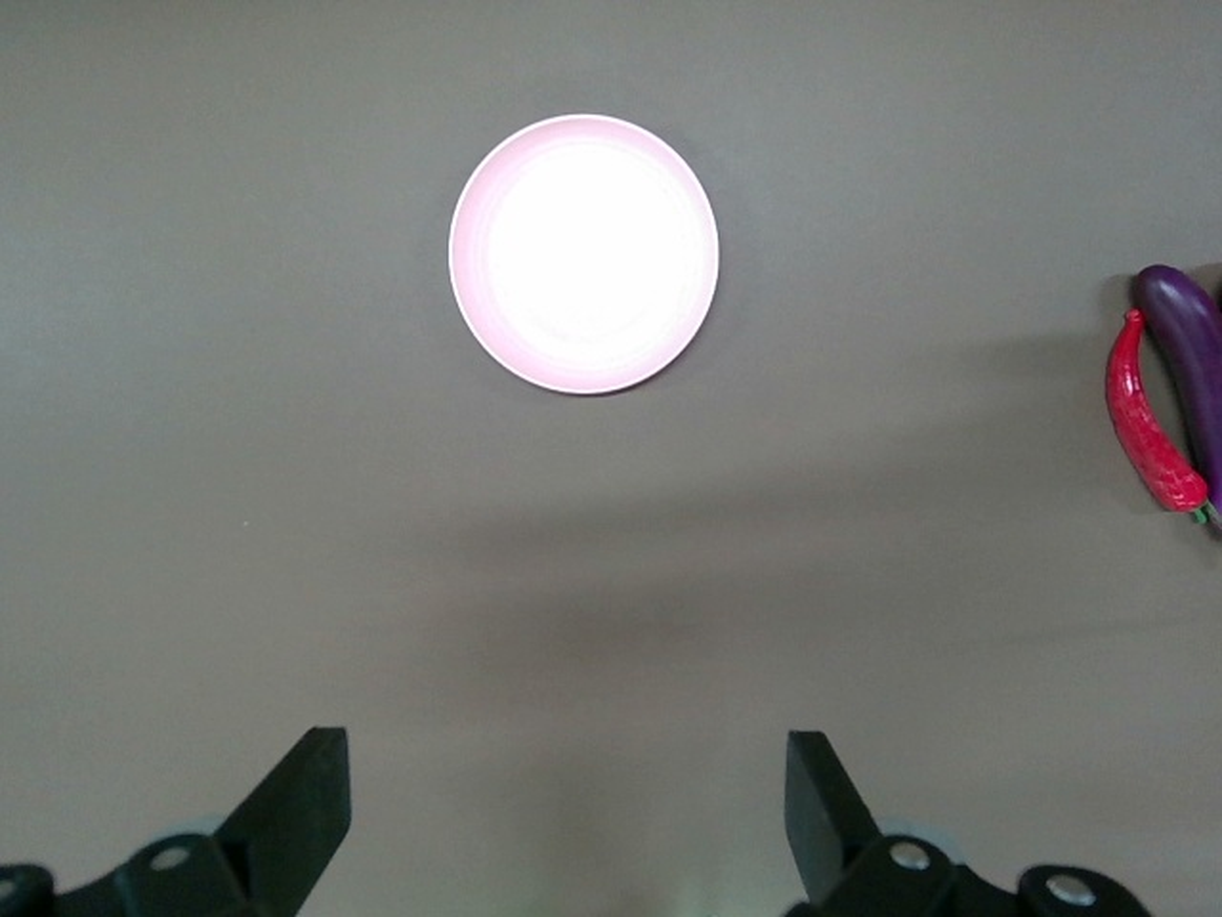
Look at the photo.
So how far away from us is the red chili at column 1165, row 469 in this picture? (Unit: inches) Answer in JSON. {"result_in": 21.4}
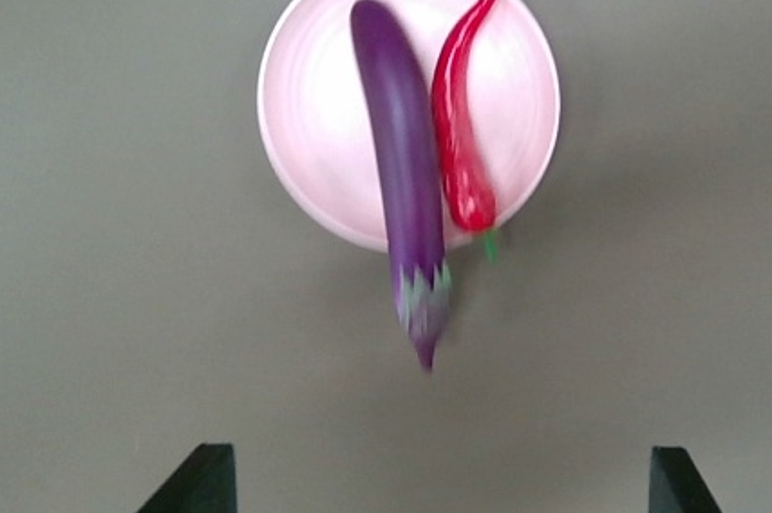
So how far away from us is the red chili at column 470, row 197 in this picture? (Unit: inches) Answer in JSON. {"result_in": 18.3}
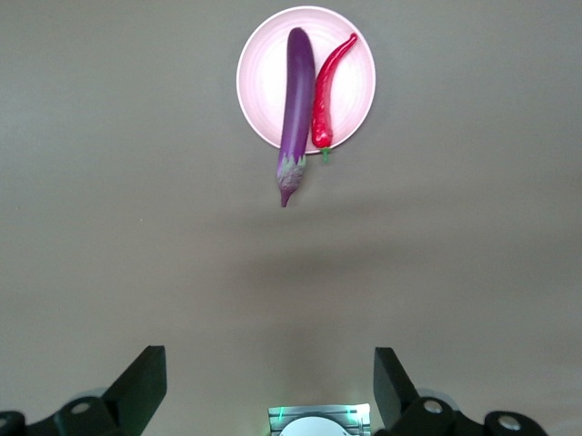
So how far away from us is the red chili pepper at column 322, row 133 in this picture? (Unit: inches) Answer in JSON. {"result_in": 19.9}
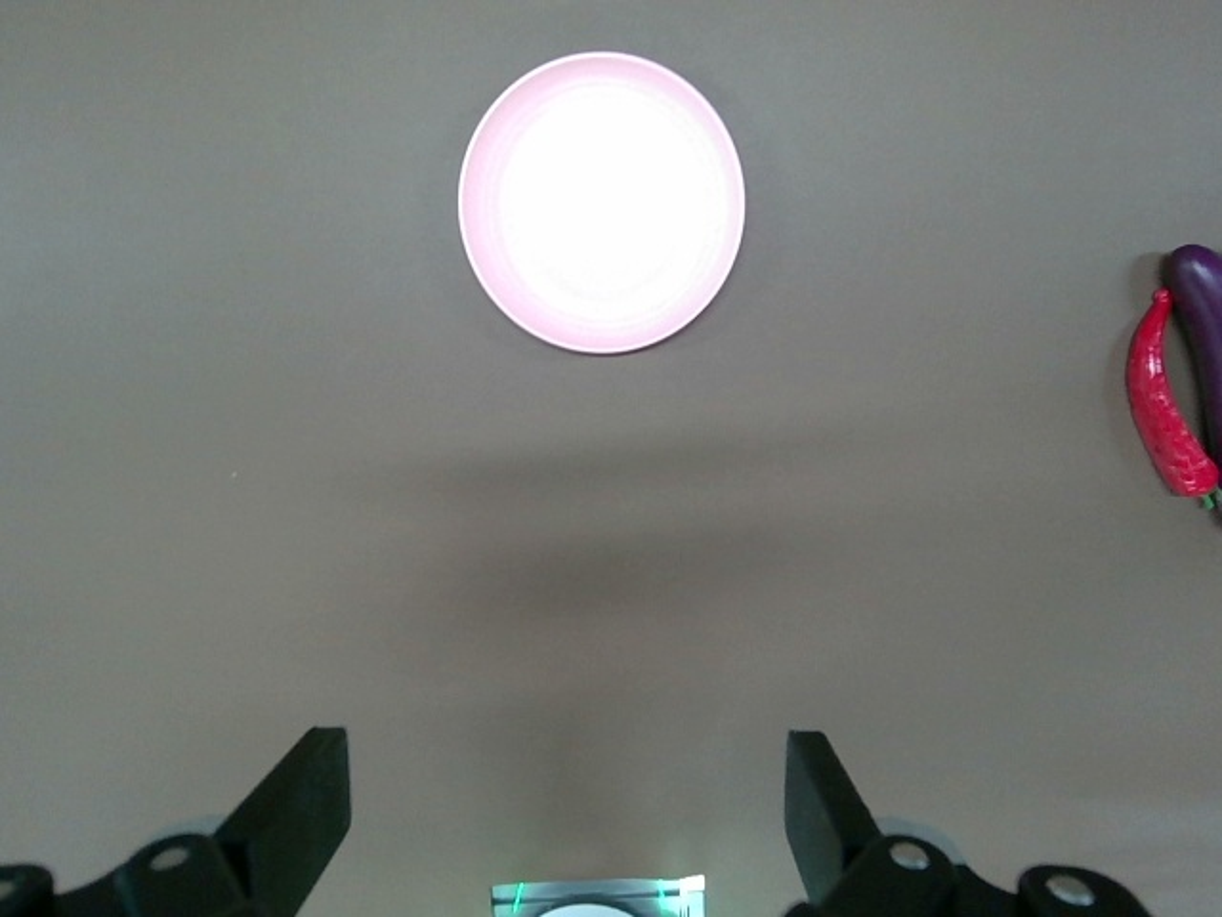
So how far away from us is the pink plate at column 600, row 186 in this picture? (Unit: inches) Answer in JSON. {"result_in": 20.5}
